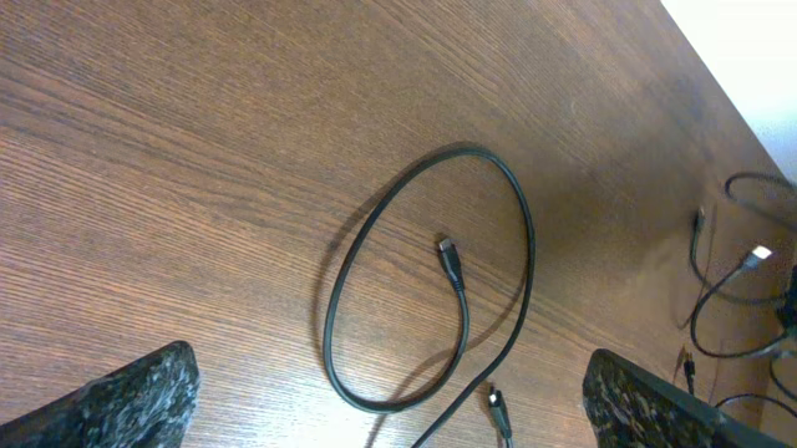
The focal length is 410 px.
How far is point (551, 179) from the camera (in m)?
0.393
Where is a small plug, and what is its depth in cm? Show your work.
Position in the image: (450, 256)
Edges: (443, 240), (460, 291)
Size in pixels = sqrt((460 - 443)**2 + (291 - 240)**2) = 54 px
Real size ~ 4.5 cm
Depth = focal length * real size / size in pixels = 410 * 4.5 / 54 = 34.2 cm
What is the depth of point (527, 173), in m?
0.375
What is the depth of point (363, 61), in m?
0.284
